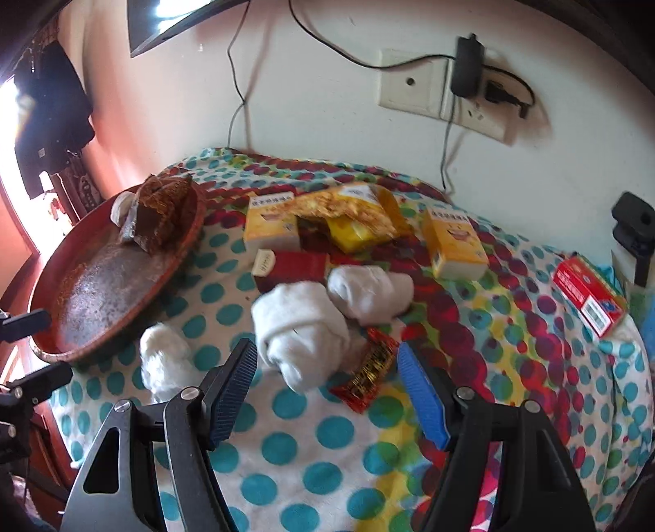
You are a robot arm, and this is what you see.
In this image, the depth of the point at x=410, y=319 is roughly 7.8 inches.
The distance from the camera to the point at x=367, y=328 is 7.5 inches.
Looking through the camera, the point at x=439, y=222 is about 9.6 inches away.
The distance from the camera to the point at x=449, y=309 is 8.2 inches.
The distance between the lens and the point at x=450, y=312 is 8.1 inches.
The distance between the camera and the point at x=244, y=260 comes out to 9.9 inches.
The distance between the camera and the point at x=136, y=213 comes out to 9.4 inches.
